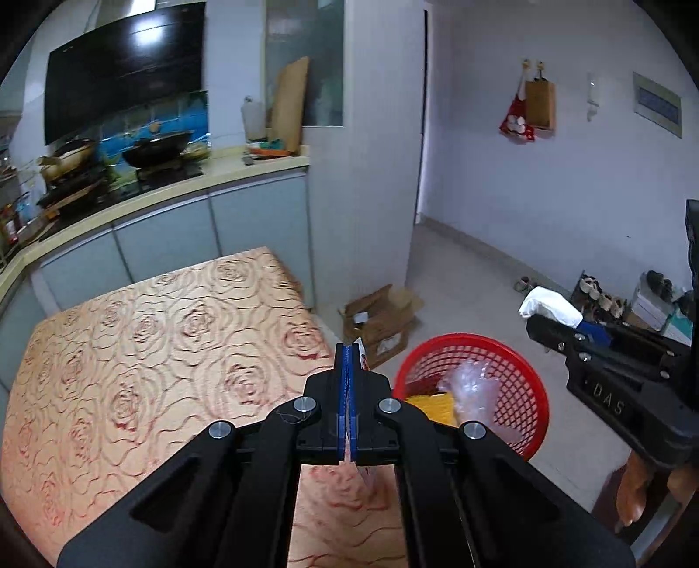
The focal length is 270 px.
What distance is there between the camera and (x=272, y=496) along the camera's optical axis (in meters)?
0.045

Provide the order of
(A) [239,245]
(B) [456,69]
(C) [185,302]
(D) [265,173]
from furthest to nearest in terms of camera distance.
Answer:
(B) [456,69], (A) [239,245], (D) [265,173], (C) [185,302]

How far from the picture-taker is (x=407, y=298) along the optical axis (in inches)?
43.51

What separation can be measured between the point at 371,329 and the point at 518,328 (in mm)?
909

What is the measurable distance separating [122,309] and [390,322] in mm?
885

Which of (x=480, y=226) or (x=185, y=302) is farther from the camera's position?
(x=480, y=226)

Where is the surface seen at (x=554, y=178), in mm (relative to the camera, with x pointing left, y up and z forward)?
(-1321, 689, 1235)

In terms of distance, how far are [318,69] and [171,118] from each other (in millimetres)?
784

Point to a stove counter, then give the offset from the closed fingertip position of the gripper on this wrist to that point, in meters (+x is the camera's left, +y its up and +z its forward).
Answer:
(183,183), offset (0.527, 0.367, 0.574)

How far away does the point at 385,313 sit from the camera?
1.062 m

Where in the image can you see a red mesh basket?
(515,363)

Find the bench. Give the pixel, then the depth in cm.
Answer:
[152, 349], 30.1 cm

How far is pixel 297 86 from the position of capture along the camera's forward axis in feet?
2.535

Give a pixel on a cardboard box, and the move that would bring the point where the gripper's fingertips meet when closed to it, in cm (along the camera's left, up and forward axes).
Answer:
(380, 313), offset (-13.4, -7.4, 94.4)

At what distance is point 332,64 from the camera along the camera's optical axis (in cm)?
62.6

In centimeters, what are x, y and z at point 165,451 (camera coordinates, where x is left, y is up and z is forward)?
(18.9, -17.1, 19.2)

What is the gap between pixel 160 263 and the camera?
2.527 ft

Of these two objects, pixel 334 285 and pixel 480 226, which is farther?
pixel 480 226

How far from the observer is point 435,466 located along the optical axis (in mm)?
53

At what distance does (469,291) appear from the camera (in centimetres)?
154.0

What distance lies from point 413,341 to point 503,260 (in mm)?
1122
